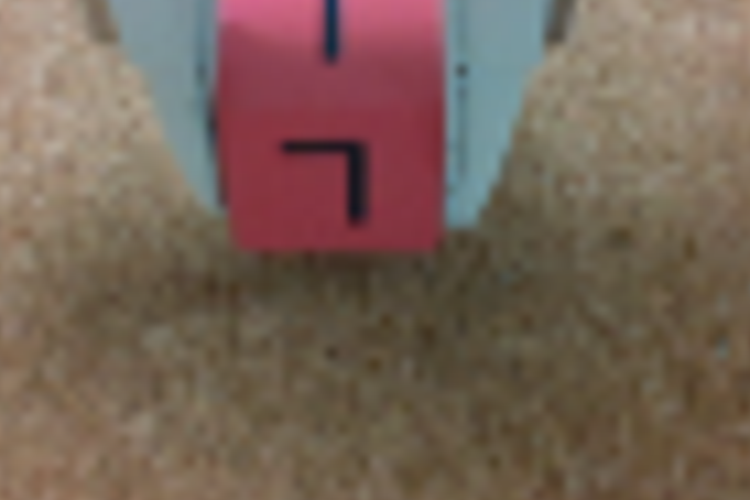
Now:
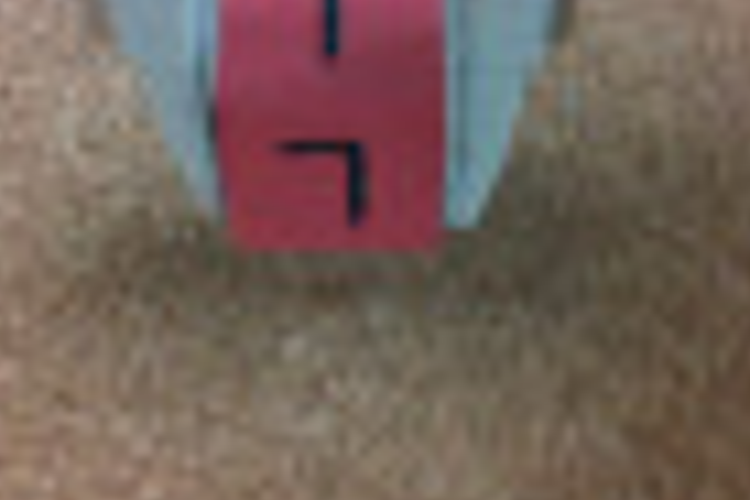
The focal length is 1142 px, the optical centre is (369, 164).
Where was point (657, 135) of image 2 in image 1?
[640, 203]
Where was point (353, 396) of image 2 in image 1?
[190, 393]
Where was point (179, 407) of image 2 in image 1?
[14, 356]
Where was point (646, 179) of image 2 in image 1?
[608, 246]
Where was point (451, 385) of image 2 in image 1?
[297, 410]
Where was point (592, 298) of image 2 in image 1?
[490, 359]
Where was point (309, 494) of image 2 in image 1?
[99, 482]
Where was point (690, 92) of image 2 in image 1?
[698, 165]
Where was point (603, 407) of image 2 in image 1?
[450, 479]
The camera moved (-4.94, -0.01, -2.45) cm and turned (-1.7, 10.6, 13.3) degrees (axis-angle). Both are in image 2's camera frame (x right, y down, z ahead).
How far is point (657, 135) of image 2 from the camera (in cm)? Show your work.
In image 1: (640, 203)
Lens distortion: small
Corrected for the turn = (640, 203) rotated by (1.7, -10.6, -13.3) degrees = (423, 131)
Disparity in x = 423 − 657 = -234 px
Pixels from centre = 423 − 369 = 54 px
Depth = (focal length × move right − pixels from centre × move ahead) / disparity = (1142 × (-4.94) − 54 × (-2.45)) / (-234) = (-5641.48 − (-132.3)) / (-234) = -5509.18 / (-234) = 23.5 cm
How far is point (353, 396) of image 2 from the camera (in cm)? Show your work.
In image 1: (190, 393)
Lens distortion: small
Corrected for the turn = (190, 393) rotated by (1.7, -10.6, -13.3) degrees = (25, 429)
Disparity in x = 25 − 353 = -328 px
Pixels from centre = 25 − 369 = -344 px
Depth = (focal length × move right − pixels from centre × move ahead) / disparity = (1142 × (-4.94) − (-344) × (-2.45)) / (-328) = (-5641.48 − 842.8) / (-328) = -6484.28 / (-328) = 19.8 cm
